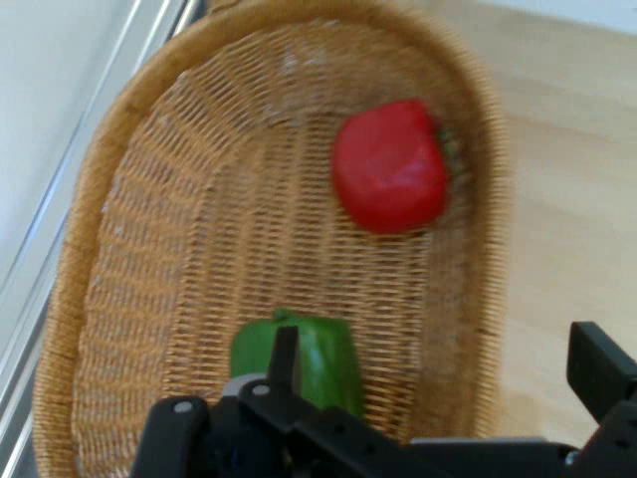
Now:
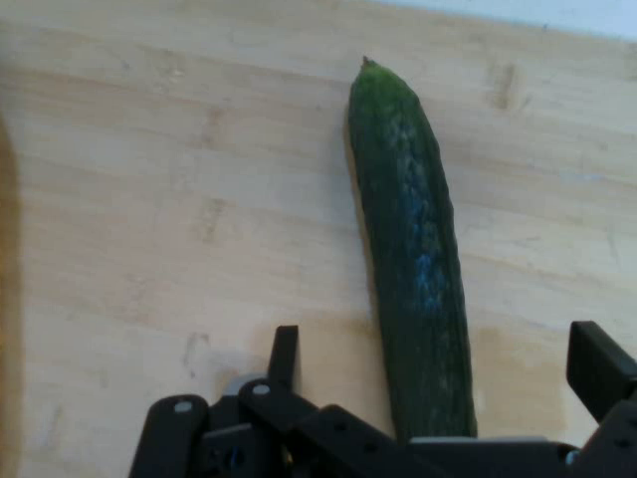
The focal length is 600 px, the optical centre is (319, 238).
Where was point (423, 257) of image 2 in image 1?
out of view
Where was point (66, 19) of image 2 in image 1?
[532, 73]
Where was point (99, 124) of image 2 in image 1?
[560, 166]
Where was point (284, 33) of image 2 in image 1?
out of view
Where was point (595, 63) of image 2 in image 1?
out of view
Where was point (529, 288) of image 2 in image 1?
out of view
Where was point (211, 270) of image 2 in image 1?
out of view
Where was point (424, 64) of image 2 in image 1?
out of view
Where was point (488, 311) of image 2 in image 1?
out of view
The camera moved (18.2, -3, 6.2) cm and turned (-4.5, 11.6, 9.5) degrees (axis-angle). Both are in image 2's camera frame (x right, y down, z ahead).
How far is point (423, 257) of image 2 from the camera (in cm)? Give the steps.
Same point in image 1: out of view, so can't triangulate
Depth: about 25.4 cm
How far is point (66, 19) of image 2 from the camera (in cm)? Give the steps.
Same point in image 1: (532, 73)
Lens distortion: small
Corrected for the turn = (532, 73) rotated by (4.5, -11.6, -9.5) degrees = (374, 7)
Parallax in x = 374 - 66 = 308 px
Pixels from centre = 374 - 319 = 55 px
Depth = (focal length * move right - pixels from centre * move ahead) / parallax = (600 * 18.2 - 55 * 6.2) / 308 = (10920 - 341) / 308 = 10579 / 308 = 34.3 cm
